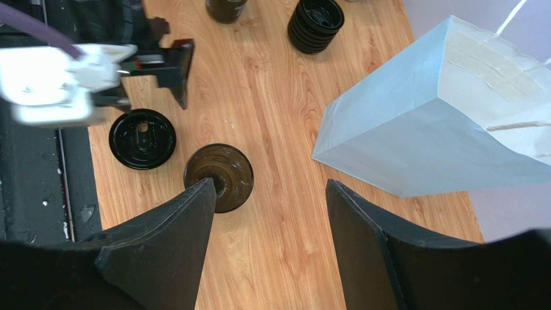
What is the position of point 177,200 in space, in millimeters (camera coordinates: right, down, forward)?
(-38, 19, 111)

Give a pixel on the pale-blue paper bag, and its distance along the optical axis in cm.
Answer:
(414, 142), 34.0 cm

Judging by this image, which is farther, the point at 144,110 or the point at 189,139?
the point at 189,139

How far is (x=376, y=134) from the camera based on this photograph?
35.6cm

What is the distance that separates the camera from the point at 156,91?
44.4 cm

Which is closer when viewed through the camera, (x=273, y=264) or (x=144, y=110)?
(x=144, y=110)

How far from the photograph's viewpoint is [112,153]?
39.1 cm

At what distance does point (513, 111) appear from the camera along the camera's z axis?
38.2cm

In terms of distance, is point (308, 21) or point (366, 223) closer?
point (366, 223)

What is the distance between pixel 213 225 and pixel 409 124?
306 millimetres

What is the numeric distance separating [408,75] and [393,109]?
0.041 meters

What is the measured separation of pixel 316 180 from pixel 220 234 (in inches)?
7.58

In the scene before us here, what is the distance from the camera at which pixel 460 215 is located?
0.594 metres

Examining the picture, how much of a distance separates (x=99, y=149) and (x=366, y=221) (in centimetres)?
41.9

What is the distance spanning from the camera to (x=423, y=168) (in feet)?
1.292

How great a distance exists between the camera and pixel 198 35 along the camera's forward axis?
0.489 m

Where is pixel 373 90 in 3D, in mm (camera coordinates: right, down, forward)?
(139, -88, 382)

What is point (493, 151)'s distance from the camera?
11.60 inches
